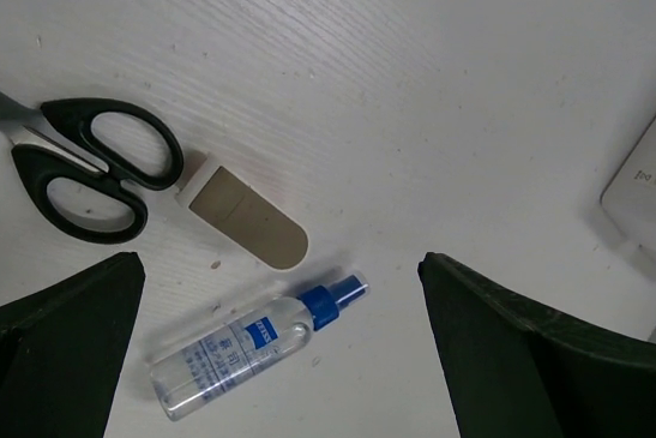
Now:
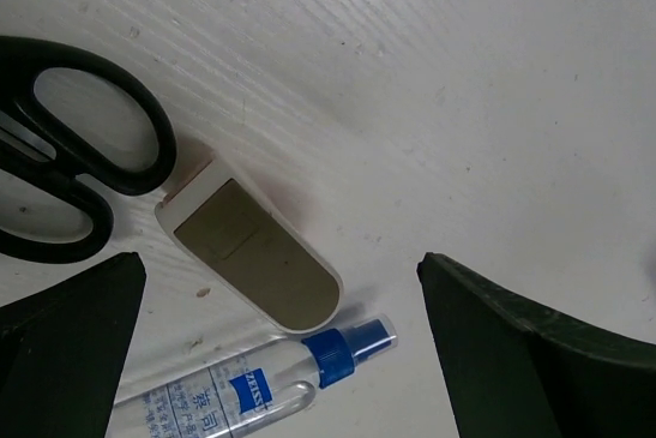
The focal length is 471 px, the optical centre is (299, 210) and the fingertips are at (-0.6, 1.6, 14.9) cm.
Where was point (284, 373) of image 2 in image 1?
[285, 320]
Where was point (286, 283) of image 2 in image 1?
[268, 235]
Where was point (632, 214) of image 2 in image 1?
[553, 171]
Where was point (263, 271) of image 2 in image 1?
[251, 228]
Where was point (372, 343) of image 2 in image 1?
[350, 292]
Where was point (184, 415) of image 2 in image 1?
[214, 355]
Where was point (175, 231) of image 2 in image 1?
[189, 206]
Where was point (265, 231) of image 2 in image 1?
[248, 198]
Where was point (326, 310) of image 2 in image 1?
[301, 252]
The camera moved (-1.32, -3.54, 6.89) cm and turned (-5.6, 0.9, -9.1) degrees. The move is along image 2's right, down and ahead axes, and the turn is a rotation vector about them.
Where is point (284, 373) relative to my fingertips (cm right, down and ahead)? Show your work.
Same point in image 1: (285, 320)
Lens distortion: small
With the camera's turn undone = (285, 320) rotated by (5.6, -0.9, 9.1) degrees = (265, 269)
Parallax in y = 269 - 373 = -104 px
Pixels from centre = 269 - 210 = 59 px
Depth = (focal length * move down - pixels from centre * move ahead) / parallax = (471 * (-3.54) - 59 * 6.89) / (-104) = (-1667.34 - 406.51) / (-104) = -2073.85 / (-104) = 19.9 cm
Right of the camera = (x - centre x) * depth / focal length = (284 - 299) * 19.9 / 471 = -0.6 cm
Down from the camera = (y - centre y) * depth / focal length = (373 - 210) * 19.9 / 471 = 6.9 cm
Offset = (right, down, depth) - fingertips = (-0.6, 6.9, 19.9) - (-0.6, 1.6, 14.9) = (0.0, 5.3, 5.0) cm
Between the fingers? no
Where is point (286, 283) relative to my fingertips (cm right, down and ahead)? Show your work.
Same point in image 1: (268, 235)
Lens distortion: small
With the camera's turn undone = (268, 235) rotated by (5.6, -0.9, 9.1) degrees = (261, 183)
Parallax in y = 183 - 283 = -100 px
Pixels from centre = 183 - 210 = -27 px
Depth = (focal length * move down - pixels from centre * move ahead) / parallax = (471 * (-3.54) - (-27) * 6.89) / (-100) = (-1667.34 - (-186.03)) / (-100) = -1481.31 / (-100) = 14.8 cm
Right of the camera = (x - centre x) * depth / focal length = (286 - 299) * 14.8 / 471 = -0.4 cm
Down from the camera = (y - centre y) * depth / focal length = (283 - 210) * 14.8 / 471 = 2.3 cm
Offset = (right, down, depth) - fingertips = (-0.4, 2.3, 14.8) - (-0.6, 1.6, 14.9) = (0.2, 0.7, -0.1) cm
Between the fingers? yes
